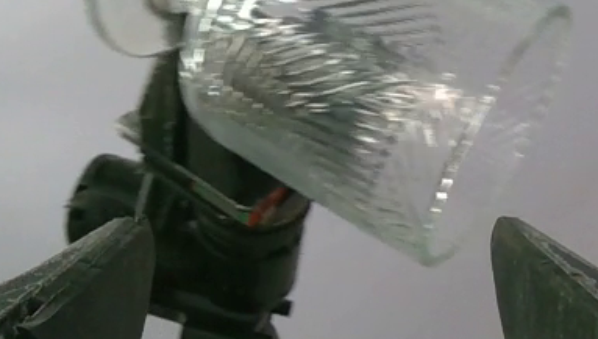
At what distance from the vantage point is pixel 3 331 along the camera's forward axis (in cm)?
8.8

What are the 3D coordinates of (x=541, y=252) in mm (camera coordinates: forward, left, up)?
(117, -42, -14)

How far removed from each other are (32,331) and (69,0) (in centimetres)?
67.4

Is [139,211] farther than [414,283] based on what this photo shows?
No

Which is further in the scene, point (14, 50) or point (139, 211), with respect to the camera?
point (14, 50)

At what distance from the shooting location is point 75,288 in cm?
10.6

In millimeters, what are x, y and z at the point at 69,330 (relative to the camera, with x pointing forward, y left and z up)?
(103, 34, -24)

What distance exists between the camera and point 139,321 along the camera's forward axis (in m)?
0.138

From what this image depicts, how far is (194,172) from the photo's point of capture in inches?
10.36

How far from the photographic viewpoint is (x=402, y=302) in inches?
27.67

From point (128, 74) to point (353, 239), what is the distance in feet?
0.945

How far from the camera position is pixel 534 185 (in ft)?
2.280

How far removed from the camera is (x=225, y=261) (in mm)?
343

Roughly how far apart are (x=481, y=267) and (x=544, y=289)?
24.11 inches

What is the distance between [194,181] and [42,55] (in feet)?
1.663

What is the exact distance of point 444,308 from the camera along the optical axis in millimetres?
702

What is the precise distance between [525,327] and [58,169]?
0.651m

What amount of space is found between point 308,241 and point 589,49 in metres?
0.357

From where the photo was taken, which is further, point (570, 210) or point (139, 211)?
point (570, 210)

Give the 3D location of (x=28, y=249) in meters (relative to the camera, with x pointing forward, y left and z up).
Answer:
(0.710, 0.276, -0.081)

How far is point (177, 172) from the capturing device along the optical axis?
0.271 metres
